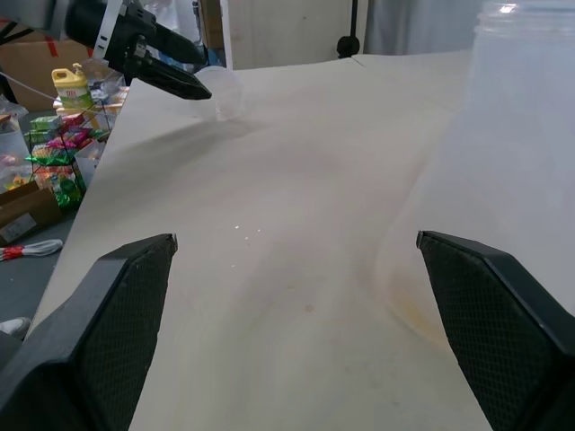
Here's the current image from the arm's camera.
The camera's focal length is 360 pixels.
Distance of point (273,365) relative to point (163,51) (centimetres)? 33.8 centimetres
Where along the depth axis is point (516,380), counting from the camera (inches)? 2.5 inches
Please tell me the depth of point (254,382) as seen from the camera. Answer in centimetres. 15.6 centimetres
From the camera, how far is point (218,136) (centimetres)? 39.6 centimetres
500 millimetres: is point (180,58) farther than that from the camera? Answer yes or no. no
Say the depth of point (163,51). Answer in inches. 14.5 inches
